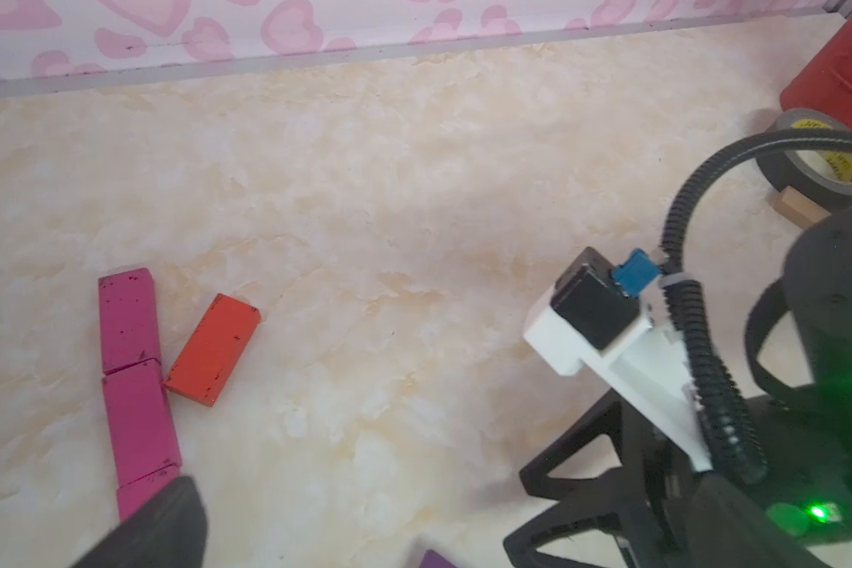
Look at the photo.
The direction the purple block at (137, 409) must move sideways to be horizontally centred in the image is right.
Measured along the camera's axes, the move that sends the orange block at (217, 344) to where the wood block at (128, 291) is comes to 2.4 inches to the left, 1.2 inches up and 0.3 inches forward.
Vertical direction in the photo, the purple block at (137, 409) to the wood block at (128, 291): up.
